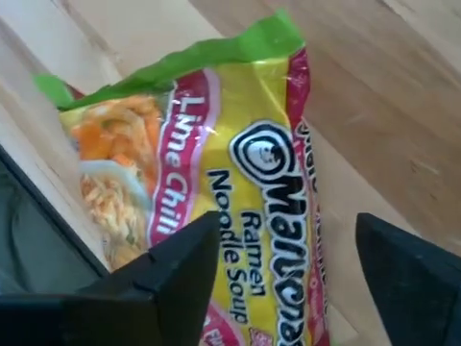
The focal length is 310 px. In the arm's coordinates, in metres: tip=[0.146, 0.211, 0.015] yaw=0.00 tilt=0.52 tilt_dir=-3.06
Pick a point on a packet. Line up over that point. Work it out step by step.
Packet: at (147, 123)
Going straight down, the gripper lands at: (309, 203)
Error right in the image: about -0.057 m
Error up in the image: about 0.031 m
Image right, in the arm's axes = (cos(yaw), sin(yaw)) = (cos(0.00), sin(0.00)) = (1.000, 0.000)
Image up, in the arm's axes = (-sin(yaw), cos(yaw)) = (0.000, 1.000)
Move = error right * image right + error up * image up = -0.057 * (1.000, 0.000) + 0.031 * (0.000, 1.000) = (-0.057, 0.031) m
New position = tip + move = (0.146, 0.211) + (-0.057, 0.031) = (0.089, 0.242) m
Distance to move = sqrt((-0.057)^2 + 0.031^2) = 0.065 m
Lined up before moving (within 0.02 m)? 0.065 >= 0.02, so no
